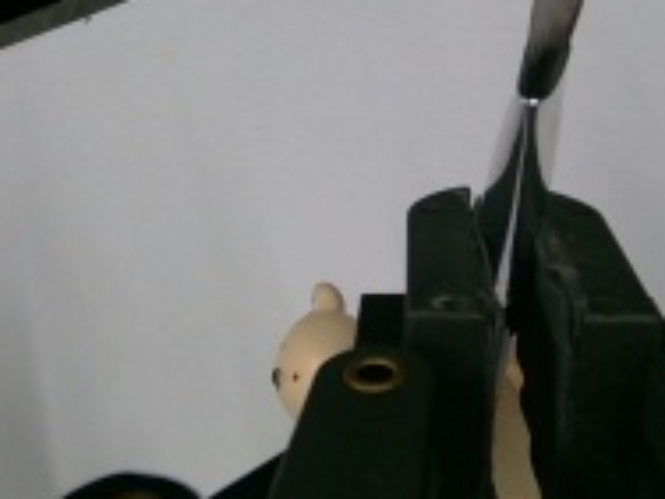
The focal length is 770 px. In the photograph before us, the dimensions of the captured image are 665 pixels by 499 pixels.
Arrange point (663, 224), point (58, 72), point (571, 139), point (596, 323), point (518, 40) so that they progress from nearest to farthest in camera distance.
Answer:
point (596, 323) → point (663, 224) → point (571, 139) → point (518, 40) → point (58, 72)

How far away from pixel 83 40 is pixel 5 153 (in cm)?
6.4

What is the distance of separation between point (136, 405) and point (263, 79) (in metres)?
0.145

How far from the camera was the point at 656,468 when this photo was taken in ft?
0.216

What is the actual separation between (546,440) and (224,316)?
0.742 ft

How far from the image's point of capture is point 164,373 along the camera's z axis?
0.294 metres

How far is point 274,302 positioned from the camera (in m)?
0.296

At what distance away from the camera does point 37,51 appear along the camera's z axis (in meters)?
0.369

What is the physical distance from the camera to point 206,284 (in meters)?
0.305

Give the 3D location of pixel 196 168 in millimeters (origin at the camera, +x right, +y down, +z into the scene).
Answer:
(-56, -34, 328)

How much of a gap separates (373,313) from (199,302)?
0.218m

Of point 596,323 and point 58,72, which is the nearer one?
point 596,323

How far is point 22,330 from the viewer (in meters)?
0.313

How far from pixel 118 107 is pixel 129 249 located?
2.79 inches

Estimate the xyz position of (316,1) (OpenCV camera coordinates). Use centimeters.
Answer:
(-0.7, -11.5, 35.3)

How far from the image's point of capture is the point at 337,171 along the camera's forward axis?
0.314 metres

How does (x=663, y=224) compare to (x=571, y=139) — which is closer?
(x=663, y=224)

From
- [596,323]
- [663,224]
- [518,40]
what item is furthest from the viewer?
[518,40]

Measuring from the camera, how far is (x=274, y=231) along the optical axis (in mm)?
309

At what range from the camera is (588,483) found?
7.7 centimetres

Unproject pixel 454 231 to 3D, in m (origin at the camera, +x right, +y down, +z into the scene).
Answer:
(0.015, -0.002, 0.095)

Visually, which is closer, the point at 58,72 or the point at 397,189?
the point at 397,189

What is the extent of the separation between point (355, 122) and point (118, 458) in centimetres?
15.6
